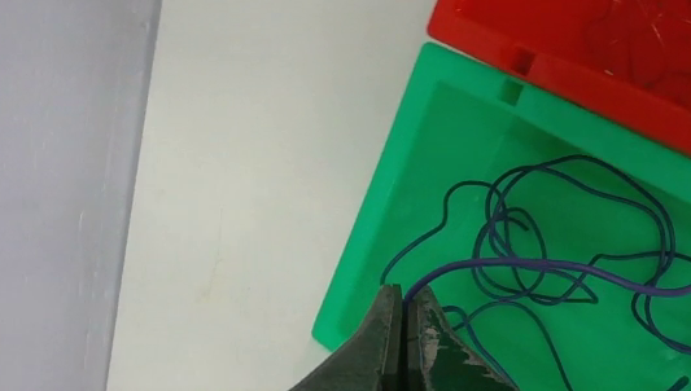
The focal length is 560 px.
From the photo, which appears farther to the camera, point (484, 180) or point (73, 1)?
point (73, 1)

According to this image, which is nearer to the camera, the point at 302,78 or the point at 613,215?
the point at 613,215

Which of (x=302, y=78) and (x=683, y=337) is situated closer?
(x=683, y=337)

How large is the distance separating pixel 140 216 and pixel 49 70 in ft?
0.358

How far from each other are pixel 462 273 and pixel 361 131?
0.094 m

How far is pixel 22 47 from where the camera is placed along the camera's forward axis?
362 millimetres

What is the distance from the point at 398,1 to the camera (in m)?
0.275

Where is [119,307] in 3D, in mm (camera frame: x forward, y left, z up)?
(445, 170, -86)

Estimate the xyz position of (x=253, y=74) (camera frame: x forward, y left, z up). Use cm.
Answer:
(33.8, 5.2, 7.0)

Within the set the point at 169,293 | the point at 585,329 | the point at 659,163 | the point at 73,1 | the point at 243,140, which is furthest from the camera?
the point at 169,293

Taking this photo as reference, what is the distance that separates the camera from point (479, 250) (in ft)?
0.798

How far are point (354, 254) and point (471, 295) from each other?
0.243 ft

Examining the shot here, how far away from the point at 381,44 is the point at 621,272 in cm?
15.7

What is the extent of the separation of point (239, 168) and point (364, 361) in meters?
0.275

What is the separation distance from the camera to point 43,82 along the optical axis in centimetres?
37.8

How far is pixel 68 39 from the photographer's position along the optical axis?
0.380 m

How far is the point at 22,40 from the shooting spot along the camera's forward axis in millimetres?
361

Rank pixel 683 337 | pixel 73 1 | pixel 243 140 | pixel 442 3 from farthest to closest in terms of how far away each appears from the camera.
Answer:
1. pixel 73 1
2. pixel 243 140
3. pixel 683 337
4. pixel 442 3

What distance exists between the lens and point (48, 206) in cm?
40.9

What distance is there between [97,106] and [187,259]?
0.123 metres

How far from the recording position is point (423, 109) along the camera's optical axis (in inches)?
7.19

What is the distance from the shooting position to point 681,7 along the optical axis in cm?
19.5

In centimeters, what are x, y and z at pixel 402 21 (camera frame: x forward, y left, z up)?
(27.5, -2.8, 8.4)
